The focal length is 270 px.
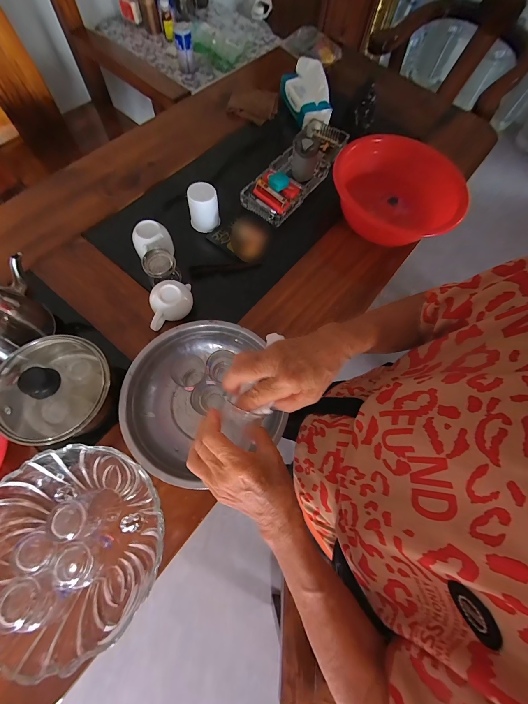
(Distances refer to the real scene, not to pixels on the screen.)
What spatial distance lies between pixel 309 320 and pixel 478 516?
43.3cm

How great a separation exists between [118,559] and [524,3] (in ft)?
7.284

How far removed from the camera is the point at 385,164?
67.4 centimetres

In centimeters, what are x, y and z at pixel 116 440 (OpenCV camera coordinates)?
(-25.1, 15.1, 46.7)

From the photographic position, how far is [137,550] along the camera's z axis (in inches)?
15.17

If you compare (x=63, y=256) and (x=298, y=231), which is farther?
(x=298, y=231)

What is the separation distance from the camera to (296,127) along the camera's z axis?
777 millimetres

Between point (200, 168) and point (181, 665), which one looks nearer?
point (200, 168)

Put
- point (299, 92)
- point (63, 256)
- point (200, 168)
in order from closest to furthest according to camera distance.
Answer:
point (63, 256)
point (200, 168)
point (299, 92)

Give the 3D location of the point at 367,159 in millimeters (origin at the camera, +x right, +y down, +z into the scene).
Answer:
(249, -462, 659)

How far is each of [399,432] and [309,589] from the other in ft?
0.546

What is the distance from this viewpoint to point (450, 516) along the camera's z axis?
21.0 centimetres

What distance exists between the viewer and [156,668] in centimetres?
90.5

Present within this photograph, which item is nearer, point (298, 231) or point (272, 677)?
point (298, 231)

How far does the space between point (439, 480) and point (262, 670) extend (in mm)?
1190

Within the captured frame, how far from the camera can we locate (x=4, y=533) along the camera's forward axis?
36.4 centimetres

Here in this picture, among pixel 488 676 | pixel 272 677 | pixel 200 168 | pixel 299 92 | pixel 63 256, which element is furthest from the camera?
pixel 272 677

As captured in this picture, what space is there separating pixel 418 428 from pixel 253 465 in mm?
157

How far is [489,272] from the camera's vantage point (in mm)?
275

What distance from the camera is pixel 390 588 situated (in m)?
0.256

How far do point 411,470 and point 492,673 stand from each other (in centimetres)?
12.3

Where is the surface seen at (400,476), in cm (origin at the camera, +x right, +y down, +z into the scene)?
(13.0, 11.9, 26.3)

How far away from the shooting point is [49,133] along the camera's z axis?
42.86 inches
